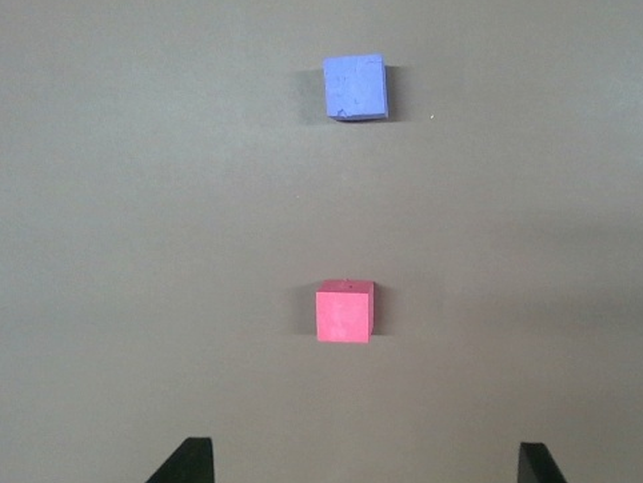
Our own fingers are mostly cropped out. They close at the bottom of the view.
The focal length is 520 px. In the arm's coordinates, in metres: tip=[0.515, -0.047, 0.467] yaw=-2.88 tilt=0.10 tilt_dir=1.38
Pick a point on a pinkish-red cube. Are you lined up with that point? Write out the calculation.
Pinkish-red cube: pixel (343, 300)
Where the gripper would land: (406, 259)
Error right in the image ≈ -0.070 m
Error up in the image ≈ -0.037 m
Image right, in the arm's axes = (cos(yaw), sin(yaw)) = (cos(-2.88), sin(-2.88)) = (-0.966, -0.259)
Image up, in the arm's axes = (-sin(yaw), cos(yaw)) = (0.259, -0.966)
Move = error right × image right + error up × image up = -0.070 × (-0.966, -0.259) + (-0.037) × (0.259, -0.966) = (0.058, 0.054) m
Goal = tip + move = (0.515, -0.047) + (0.058, 0.054) = (0.573, 0.007) m
Distance to move = √(0.058² + 0.054²) = 0.079 m
Lined up (within 0.02 m)? 0.079 ≥ 0.02, so no
